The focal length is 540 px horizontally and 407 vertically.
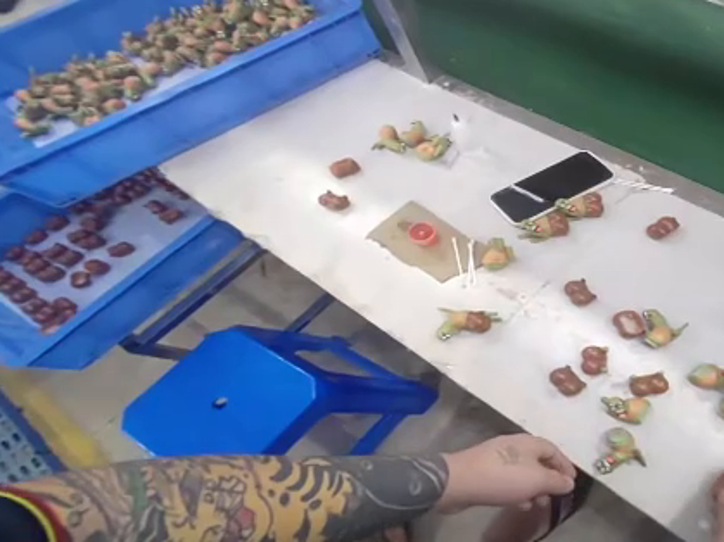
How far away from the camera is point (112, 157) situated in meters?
0.913

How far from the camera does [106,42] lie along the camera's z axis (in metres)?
1.089

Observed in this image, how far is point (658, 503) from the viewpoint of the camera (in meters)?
0.480

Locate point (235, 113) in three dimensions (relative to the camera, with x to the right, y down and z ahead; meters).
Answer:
(-0.184, -0.325, 0.912)

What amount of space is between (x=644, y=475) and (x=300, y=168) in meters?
0.678

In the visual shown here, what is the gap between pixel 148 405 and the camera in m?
1.152

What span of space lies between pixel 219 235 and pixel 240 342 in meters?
0.265

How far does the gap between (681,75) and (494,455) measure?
0.671m

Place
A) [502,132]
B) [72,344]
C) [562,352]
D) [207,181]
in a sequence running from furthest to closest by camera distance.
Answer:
1. [72,344]
2. [207,181]
3. [502,132]
4. [562,352]

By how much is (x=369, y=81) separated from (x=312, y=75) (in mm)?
90

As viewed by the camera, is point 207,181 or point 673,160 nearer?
point 673,160

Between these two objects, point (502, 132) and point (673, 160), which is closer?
point (673, 160)

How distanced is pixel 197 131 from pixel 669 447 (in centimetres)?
86.3

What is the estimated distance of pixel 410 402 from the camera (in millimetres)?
1345

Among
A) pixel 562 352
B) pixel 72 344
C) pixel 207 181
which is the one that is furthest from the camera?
pixel 72 344

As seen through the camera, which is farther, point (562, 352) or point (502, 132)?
point (502, 132)

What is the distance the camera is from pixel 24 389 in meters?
2.047

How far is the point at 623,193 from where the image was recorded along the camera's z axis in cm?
61.4

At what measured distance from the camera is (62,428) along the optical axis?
1888 mm

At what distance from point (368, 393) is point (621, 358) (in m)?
0.910

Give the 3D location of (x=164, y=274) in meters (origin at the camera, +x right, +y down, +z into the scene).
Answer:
(-0.324, 0.004, 1.101)

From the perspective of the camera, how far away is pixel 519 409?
23.09 inches

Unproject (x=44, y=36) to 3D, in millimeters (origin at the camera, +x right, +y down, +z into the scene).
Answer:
(-504, -524, 1060)
